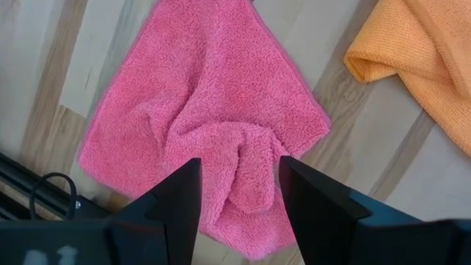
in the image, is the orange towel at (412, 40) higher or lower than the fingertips higher
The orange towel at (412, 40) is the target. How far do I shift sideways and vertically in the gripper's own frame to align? 0.145 m to the right; 0.047 m up
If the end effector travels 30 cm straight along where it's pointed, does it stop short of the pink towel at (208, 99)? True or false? false
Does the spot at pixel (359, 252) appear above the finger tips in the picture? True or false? false
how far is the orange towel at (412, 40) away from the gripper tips 0.192 m
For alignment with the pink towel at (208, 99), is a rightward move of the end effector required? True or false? false
